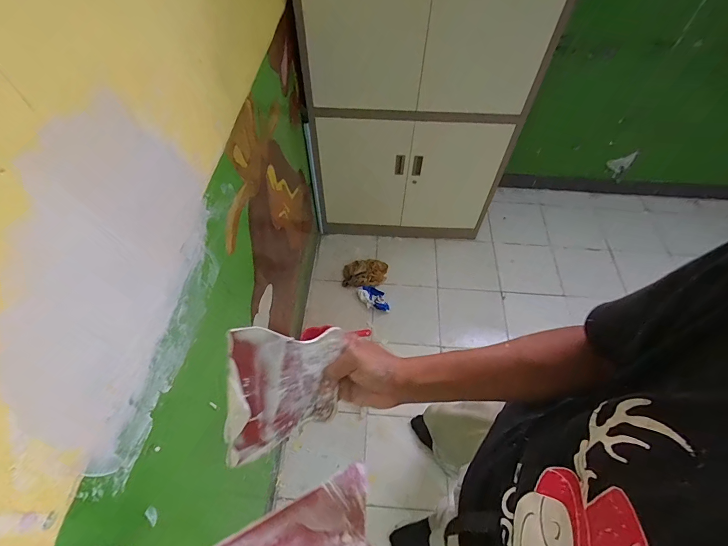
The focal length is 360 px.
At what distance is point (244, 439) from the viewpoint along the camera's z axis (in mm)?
408

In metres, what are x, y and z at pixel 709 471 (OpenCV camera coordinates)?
(0.205, 0.118, 0.215)

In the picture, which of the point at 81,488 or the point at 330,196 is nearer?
the point at 81,488

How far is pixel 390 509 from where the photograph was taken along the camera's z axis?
126.5cm

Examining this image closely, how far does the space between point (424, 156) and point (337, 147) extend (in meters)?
0.365

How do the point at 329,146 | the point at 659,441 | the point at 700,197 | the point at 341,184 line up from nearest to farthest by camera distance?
the point at 659,441 < the point at 329,146 < the point at 341,184 < the point at 700,197

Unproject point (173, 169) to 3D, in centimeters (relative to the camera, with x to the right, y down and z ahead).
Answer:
(-29.0, -15.8, 55.2)

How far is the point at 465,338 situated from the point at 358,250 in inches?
28.14

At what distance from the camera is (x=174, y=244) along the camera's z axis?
1.886ft

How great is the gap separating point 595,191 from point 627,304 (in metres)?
2.154

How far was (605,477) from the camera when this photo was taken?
0.286 m

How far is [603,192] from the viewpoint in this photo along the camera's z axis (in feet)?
7.000

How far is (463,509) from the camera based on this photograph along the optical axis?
1.665 feet

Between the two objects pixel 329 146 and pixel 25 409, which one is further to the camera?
pixel 329 146

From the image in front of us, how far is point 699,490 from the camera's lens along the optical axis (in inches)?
8.46

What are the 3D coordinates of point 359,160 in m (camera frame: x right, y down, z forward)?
(-0.020, -0.488, 1.568)

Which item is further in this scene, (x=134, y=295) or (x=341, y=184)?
(x=341, y=184)

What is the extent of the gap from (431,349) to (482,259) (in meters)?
0.633

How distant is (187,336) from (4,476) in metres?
0.307

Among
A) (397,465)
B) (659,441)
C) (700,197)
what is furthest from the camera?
(700,197)

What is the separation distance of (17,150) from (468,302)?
1637 mm

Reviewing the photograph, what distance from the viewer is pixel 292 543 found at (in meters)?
0.447

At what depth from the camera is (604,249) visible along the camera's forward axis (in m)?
1.876
